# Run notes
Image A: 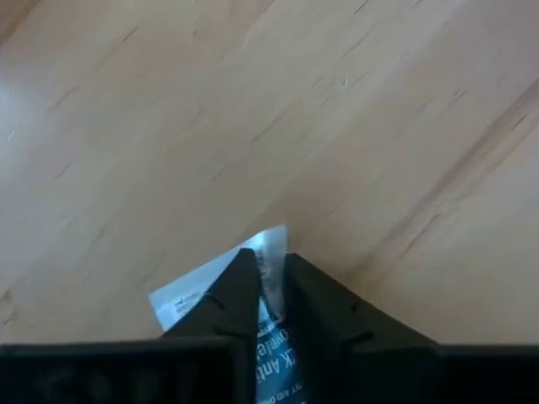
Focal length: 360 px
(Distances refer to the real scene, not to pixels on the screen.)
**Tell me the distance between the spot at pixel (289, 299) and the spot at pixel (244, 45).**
I get 6.6 centimetres.

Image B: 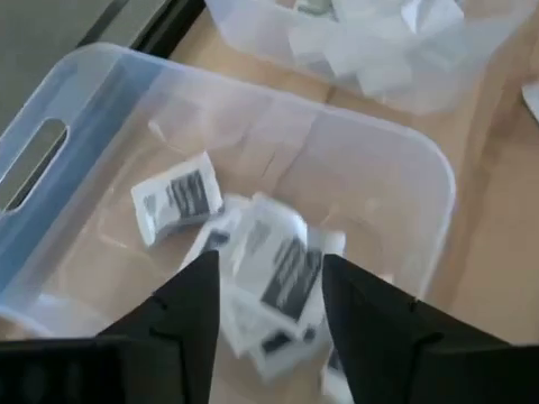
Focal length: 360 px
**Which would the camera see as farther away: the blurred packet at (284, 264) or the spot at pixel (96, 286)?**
I think the spot at pixel (96, 286).

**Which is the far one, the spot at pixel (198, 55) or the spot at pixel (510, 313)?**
The spot at pixel (198, 55) is deeper.

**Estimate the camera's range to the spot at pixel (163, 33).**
Looks like 26.9 centimetres.

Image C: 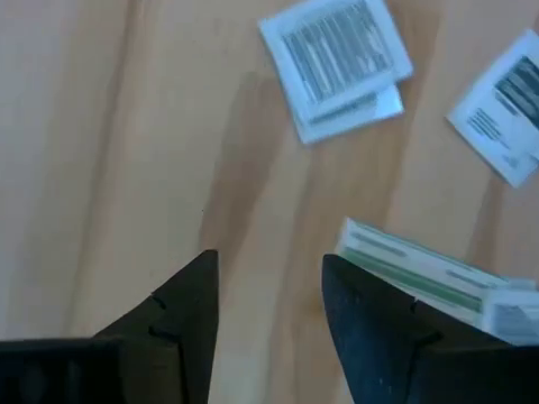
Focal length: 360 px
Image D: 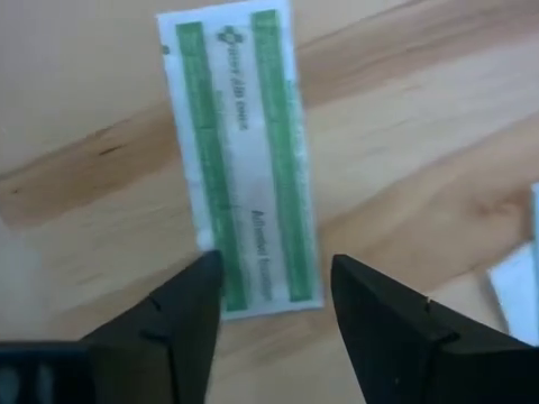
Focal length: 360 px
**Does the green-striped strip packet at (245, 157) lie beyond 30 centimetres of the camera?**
No.

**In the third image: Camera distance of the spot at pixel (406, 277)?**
About 18.5 centimetres.

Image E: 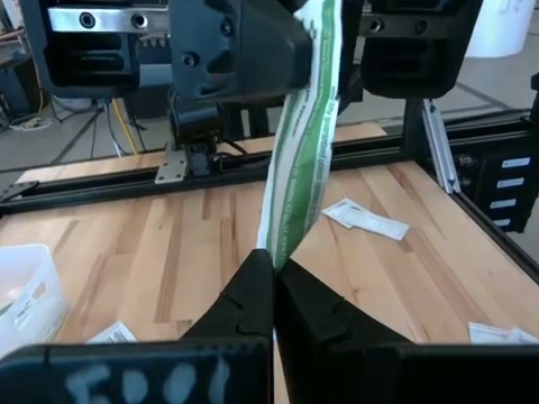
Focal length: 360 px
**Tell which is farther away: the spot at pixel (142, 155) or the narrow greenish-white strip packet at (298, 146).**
Farther: the spot at pixel (142, 155)

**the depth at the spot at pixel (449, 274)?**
Depth: 41.2 centimetres.

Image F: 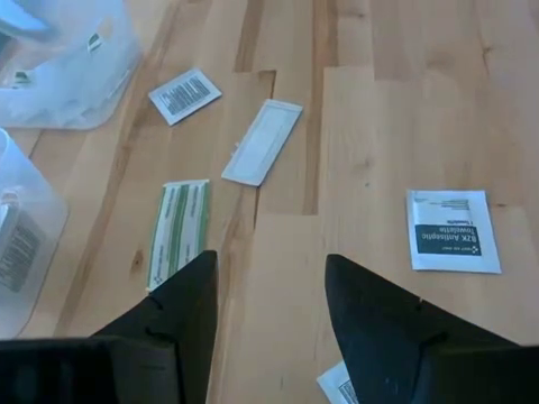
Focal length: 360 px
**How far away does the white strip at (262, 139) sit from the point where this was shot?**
Estimated at 30.2 centimetres.

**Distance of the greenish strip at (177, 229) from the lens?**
It's roughly 26.7 centimetres from the lens.

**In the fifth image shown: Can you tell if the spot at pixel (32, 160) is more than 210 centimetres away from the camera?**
Yes.

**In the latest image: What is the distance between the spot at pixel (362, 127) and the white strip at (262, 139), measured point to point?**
Roughly 8.0 centimetres in a straight line.

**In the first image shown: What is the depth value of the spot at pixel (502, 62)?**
Maybe 8.2 centimetres.

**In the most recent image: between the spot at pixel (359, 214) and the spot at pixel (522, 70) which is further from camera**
It's the spot at pixel (522, 70).

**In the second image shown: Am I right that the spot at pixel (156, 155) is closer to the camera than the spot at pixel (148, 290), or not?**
No.

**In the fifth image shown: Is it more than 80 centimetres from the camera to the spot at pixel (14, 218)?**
No.

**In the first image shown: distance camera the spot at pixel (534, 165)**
The spot at pixel (534, 165) sits about 8.2 centimetres away.

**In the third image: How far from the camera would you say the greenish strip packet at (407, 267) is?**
It's about 18.5 centimetres away.

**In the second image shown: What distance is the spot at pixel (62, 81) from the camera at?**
The camera is 18.0 centimetres from the spot at pixel (62, 81).

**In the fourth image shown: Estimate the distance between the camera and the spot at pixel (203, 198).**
Somewhere near 10.4 centimetres.

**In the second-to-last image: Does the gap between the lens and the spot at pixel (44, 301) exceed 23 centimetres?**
Yes.

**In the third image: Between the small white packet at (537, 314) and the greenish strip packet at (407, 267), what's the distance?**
Somewhere around 7.0 centimetres.

